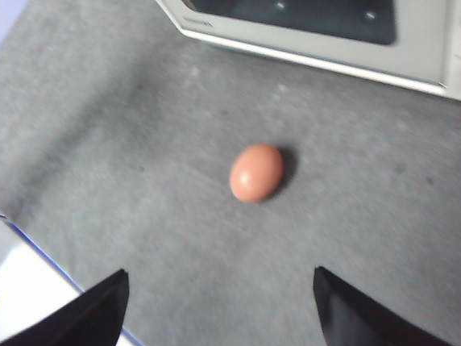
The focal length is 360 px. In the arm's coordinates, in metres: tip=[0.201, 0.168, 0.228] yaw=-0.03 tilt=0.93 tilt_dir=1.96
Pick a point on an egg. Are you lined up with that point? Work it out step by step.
Egg: at (256, 171)
Where the gripper would land if lowered straight down: (344, 331)
Offset right in the picture: about -0.050 m
Offset up in the picture: about 0.133 m
Picture right, in the arm's axes = (cos(yaw), sin(yaw)) = (cos(-0.03), sin(-0.03)) = (1.000, -0.030)
Picture up, in the arm's axes = (-sin(yaw), cos(yaw)) = (0.030, 1.000)
Move = offset right * picture right + offset up * picture up = -0.050 * (1.000, -0.030) + 0.133 * (0.030, 1.000) = (-0.046, 0.135) m
Target = tip + move = (0.201, 0.168) + (-0.046, 0.135) = (0.155, 0.303) m
Distance to move = sqrt((-0.046)^2 + 0.135^2) = 0.143 m
Lined up (within 0.02 m)? 0.143 >= 0.02, so no
